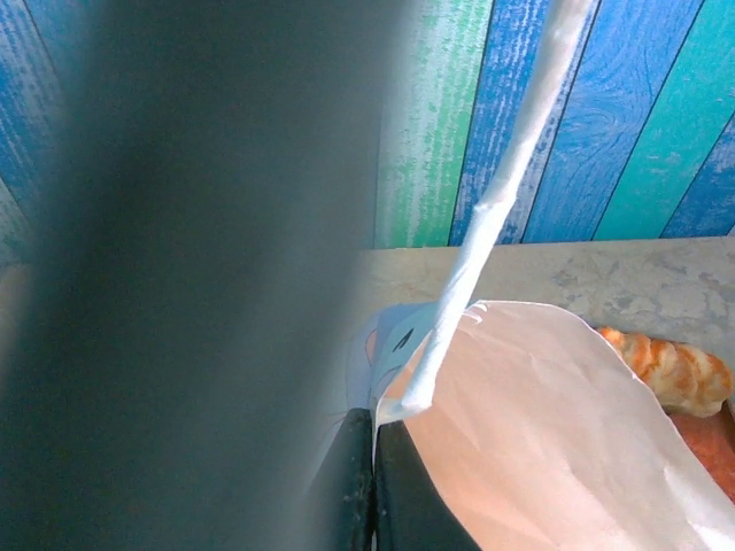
The real-world distance between point x=643, y=365 and point x=623, y=281 is approximately 6.4 inches.
From the lens, point x=479, y=188 is about 20.1 inches away.
Relative to the camera, point x=643, y=365 sits at a depth of 14.7 inches.
The estimated depth of point x=67, y=66 from the camera is 15.1 inches.
In camera coordinates, point x=623, y=281 has a depth of 20.0 inches.
Point x=496, y=78 is at a depth of 16.8 inches.
Measured point to point, point x=67, y=66 and point x=479, y=188 are 16.4 inches apart.
